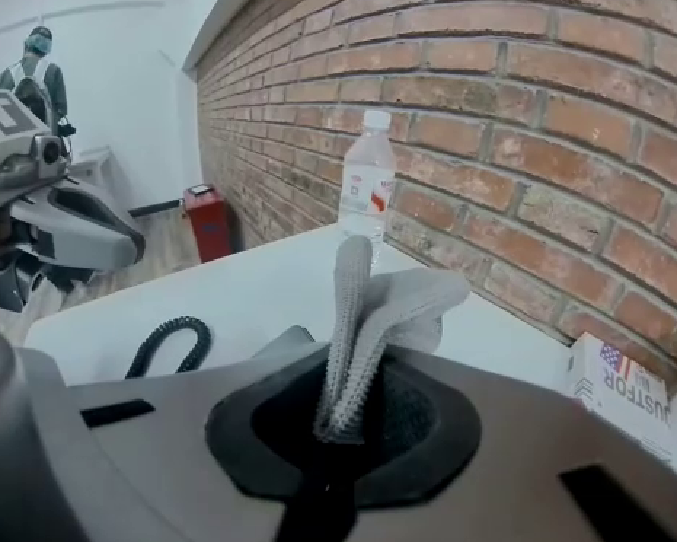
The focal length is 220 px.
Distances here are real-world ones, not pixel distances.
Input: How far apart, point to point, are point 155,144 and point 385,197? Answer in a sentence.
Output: The actual distance between point 155,144 and point 385,197 is close to 256.8 cm.
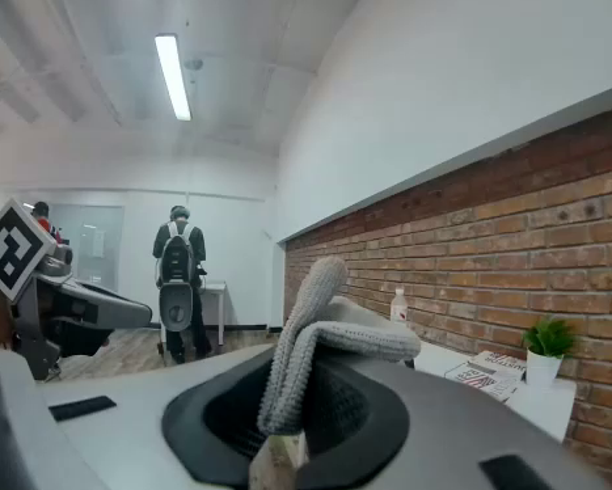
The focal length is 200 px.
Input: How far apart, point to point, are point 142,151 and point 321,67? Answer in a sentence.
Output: The actual distance between point 142,151 and point 321,67 is close to 299.0 cm.
